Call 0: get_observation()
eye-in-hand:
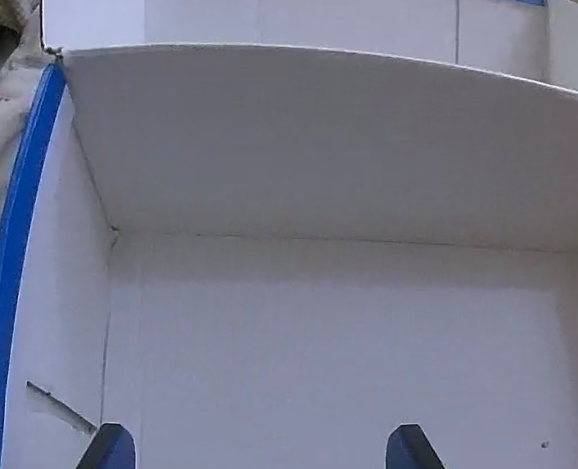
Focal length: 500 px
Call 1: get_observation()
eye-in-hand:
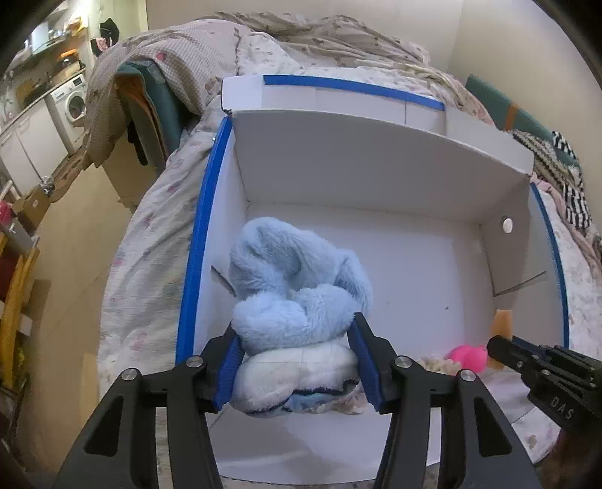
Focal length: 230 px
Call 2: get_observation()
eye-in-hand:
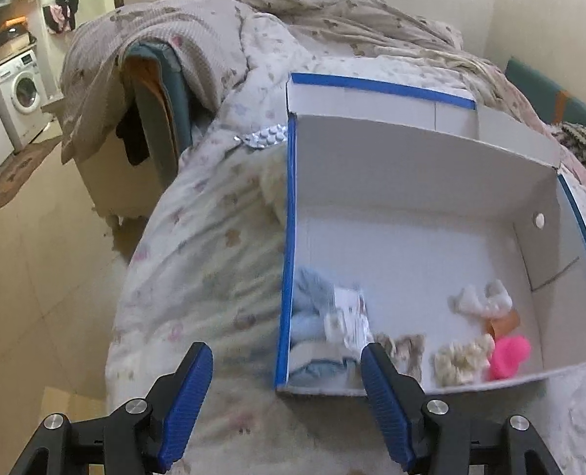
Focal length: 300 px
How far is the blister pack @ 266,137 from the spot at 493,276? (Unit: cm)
44.2 cm
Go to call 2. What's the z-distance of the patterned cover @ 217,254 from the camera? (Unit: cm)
34.1 cm
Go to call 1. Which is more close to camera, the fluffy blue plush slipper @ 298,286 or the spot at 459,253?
the fluffy blue plush slipper @ 298,286
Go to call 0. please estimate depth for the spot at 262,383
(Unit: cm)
23.0 cm
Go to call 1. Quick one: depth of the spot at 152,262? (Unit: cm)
23.9 cm
